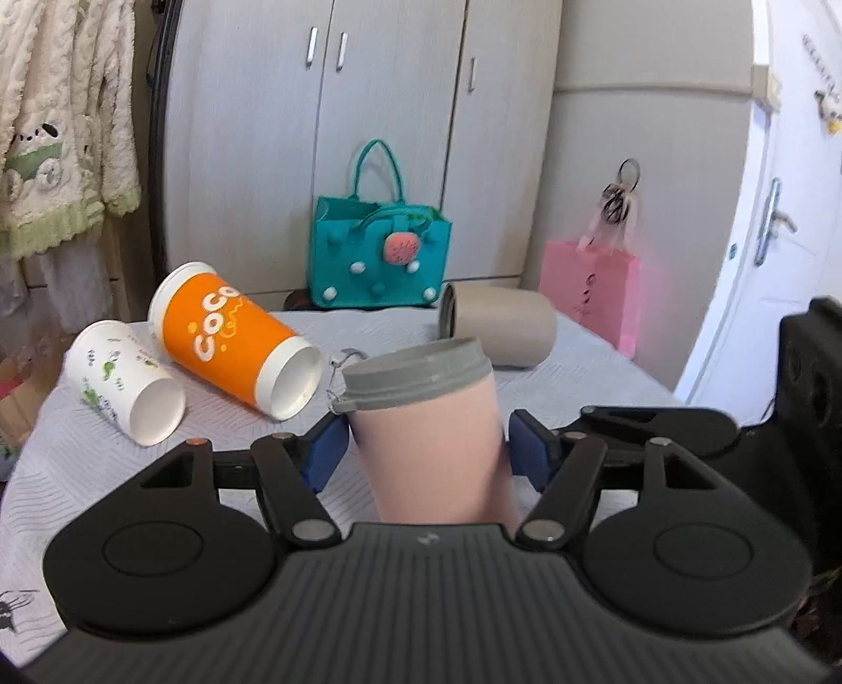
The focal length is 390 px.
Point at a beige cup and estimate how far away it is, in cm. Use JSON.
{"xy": [422, 412], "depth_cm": 12.6}
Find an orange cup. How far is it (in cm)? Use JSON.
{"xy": [209, 326], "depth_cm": 24.7}
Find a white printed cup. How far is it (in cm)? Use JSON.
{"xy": [115, 376], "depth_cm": 19.1}
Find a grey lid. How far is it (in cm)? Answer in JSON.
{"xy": [428, 371], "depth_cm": 12.7}
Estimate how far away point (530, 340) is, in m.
0.355
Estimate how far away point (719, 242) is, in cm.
64.6
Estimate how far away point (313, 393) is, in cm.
28.7
